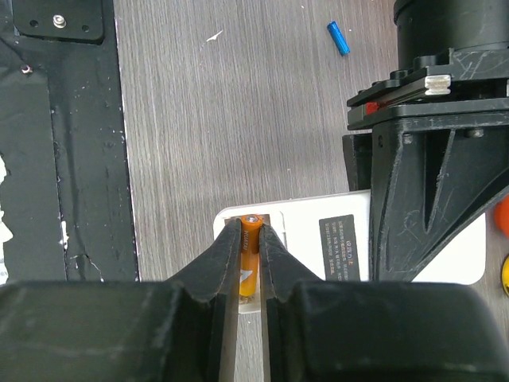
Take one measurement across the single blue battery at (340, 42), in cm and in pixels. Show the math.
Physical size ≈ 4.2 cm
Edges: (331, 23), (346, 54)
Apparent size = sqrt((346 - 331)^2 + (54 - 23)^2) = 34 px
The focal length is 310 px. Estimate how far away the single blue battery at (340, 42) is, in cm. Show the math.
Depth = focal length * physical size / apparent size = 310 * 4.2 / 34 = 38.3 cm
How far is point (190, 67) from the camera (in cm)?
32.7
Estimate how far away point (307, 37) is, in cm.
38.1
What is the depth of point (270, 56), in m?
0.362
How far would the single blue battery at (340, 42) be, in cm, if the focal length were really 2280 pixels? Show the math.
Depth = focal length * physical size / apparent size = 2280 * 4.2 / 34 = 281.6 cm
